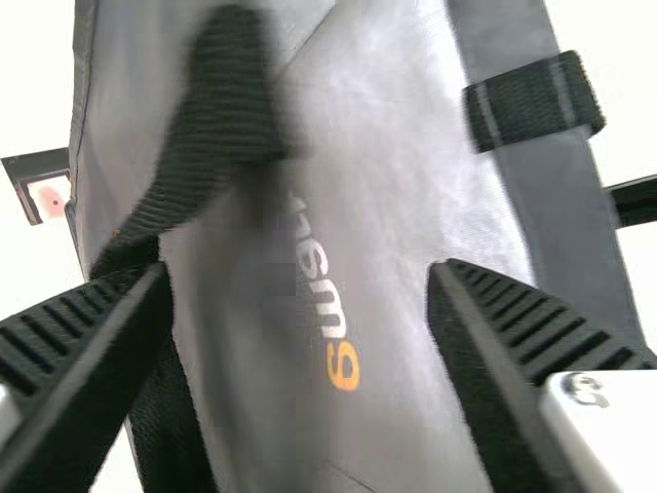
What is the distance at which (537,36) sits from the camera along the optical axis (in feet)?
0.440

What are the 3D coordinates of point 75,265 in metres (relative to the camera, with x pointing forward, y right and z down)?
(0.393, -0.250, 0.019)

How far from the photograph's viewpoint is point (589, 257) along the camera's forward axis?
137mm

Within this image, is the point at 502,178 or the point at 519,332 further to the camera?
the point at 502,178

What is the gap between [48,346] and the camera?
0.260ft

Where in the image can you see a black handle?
[169,412]

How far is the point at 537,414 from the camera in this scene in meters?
0.066

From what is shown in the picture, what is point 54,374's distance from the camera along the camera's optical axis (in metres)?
0.073

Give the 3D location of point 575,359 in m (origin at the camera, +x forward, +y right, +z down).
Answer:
(0.076, 0.047, 0.022)

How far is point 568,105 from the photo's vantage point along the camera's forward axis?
0.432 feet

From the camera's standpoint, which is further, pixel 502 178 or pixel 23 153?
pixel 23 153

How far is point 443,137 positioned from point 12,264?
0.396m

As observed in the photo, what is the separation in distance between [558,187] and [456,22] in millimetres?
71

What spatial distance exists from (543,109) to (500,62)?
2.3cm

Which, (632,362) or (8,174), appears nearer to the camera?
(632,362)

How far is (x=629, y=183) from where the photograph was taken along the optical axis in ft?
1.188

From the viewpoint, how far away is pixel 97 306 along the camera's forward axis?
93mm

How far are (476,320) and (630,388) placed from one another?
0.103ft
